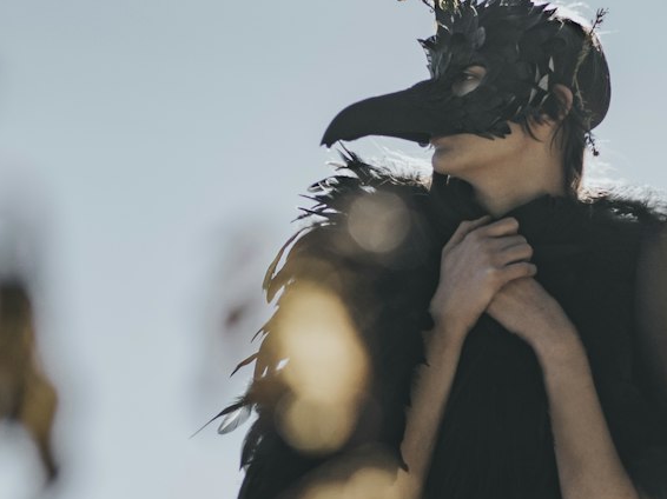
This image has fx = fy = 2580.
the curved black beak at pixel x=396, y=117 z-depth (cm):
265.0
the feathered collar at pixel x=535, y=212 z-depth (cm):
266.6
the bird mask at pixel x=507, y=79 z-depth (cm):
267.5
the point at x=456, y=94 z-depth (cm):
265.3
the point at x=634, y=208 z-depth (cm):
268.2
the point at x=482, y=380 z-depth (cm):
261.6
